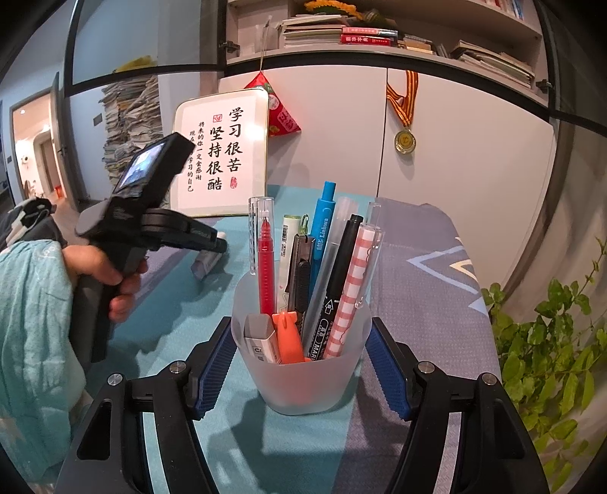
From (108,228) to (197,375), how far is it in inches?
4.61

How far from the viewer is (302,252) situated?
0.122m

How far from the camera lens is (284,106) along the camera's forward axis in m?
0.556

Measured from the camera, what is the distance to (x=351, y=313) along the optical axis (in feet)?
0.382

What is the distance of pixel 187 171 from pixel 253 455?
43.0 cm

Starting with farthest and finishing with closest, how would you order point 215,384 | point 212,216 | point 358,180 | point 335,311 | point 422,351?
point 358,180, point 212,216, point 422,351, point 335,311, point 215,384

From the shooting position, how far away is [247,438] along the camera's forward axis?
127 millimetres

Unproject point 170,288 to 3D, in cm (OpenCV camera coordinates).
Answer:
(-15.8, 3.5, 25.0)

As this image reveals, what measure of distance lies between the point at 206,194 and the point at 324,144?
37.3cm

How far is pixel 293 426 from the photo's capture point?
13.6cm

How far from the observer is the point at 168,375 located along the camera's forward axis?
0.066m

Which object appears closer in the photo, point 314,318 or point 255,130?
point 314,318

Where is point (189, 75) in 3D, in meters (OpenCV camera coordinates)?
(-0.355, -0.583, 0.503)

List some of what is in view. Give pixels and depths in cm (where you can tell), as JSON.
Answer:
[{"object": "medal", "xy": [405, 141], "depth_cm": 49.1}, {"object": "framed calligraphy board", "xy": [220, 156], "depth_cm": 36.6}, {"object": "frosted pen cup", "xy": [304, 380], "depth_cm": 10.1}, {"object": "green plant", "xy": [550, 342]}, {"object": "dispenser", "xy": [205, 262], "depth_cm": 26.1}, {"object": "table", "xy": [417, 266], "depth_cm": 27.9}]

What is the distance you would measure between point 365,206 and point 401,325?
270 mm

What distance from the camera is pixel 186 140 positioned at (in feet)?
0.564

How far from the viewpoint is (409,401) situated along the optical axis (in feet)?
0.197

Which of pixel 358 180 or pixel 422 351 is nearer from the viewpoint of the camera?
pixel 422 351
